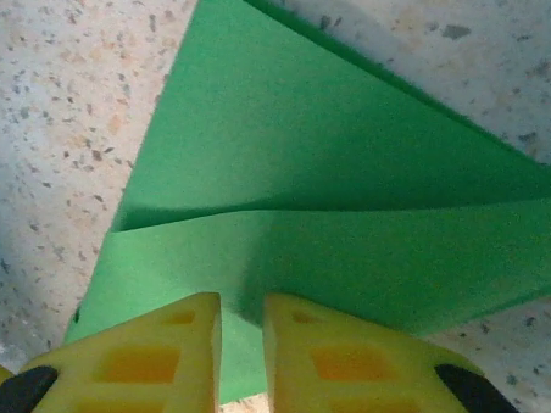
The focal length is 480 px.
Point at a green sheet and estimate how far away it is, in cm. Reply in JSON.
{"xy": [296, 171], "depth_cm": 8.3}
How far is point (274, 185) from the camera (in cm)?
8.6
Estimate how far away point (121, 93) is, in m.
0.11
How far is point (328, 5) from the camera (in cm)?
8.2
